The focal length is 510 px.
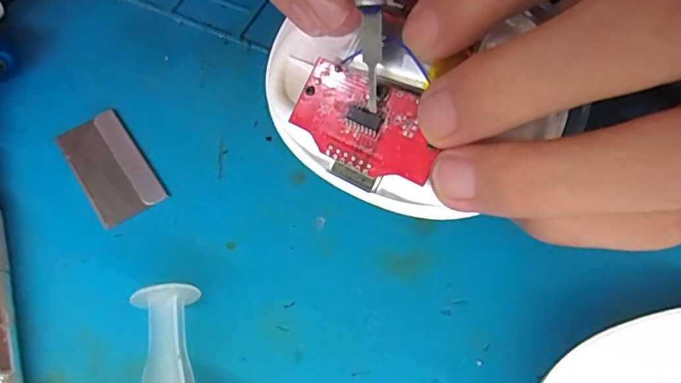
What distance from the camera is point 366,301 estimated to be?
0.453 feet

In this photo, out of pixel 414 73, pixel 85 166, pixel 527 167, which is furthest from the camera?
pixel 85 166

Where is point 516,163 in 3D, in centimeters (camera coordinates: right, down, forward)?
(3.6, -0.6, 10.3)

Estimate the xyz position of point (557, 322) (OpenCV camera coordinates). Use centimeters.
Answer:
(5.6, 3.4, 13.0)

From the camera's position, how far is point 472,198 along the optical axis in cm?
11.4

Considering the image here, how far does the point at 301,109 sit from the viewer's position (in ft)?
0.461

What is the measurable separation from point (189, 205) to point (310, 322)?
0.049 metres

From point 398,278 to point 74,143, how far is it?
0.106 metres

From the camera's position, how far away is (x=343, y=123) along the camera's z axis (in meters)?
0.135

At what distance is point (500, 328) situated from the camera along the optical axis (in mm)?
134

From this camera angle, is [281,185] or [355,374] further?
[281,185]

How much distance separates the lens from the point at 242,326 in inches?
5.18

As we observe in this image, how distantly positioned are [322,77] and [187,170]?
1.98 inches

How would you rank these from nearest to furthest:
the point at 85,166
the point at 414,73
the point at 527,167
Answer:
the point at 527,167, the point at 414,73, the point at 85,166

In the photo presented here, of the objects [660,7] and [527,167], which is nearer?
[660,7]

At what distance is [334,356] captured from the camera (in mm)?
130

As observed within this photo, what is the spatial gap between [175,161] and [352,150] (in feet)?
0.188

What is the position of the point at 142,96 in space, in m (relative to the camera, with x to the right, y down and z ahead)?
(-0.065, -0.031, 0.166)

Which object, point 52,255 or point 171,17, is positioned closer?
point 52,255

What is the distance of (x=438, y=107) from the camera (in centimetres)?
11.5

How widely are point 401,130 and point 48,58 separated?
0.125m

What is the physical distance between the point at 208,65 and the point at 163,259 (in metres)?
0.072

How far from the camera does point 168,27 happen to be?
182 mm
